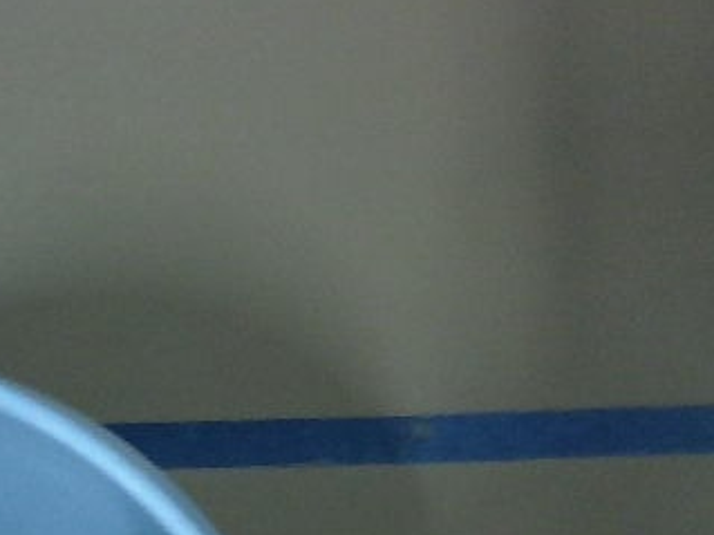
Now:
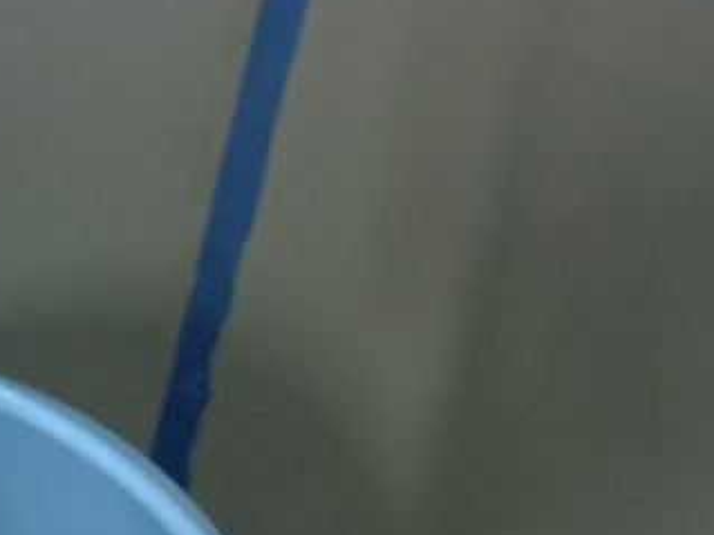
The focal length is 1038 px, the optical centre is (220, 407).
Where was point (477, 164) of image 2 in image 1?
out of view
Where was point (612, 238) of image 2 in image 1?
out of view
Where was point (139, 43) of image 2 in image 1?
out of view
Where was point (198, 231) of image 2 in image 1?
out of view
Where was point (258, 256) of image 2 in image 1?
out of view
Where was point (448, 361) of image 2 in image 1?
out of view
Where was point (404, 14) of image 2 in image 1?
out of view
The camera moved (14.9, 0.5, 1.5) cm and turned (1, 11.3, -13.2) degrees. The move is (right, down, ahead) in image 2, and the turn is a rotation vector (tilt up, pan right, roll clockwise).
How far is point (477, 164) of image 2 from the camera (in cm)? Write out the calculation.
In image 1: out of view, so can't triangulate
Depth ≈ 23.3 cm
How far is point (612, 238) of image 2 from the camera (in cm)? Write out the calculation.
In image 1: out of view, so can't triangulate
Depth ≈ 23.9 cm
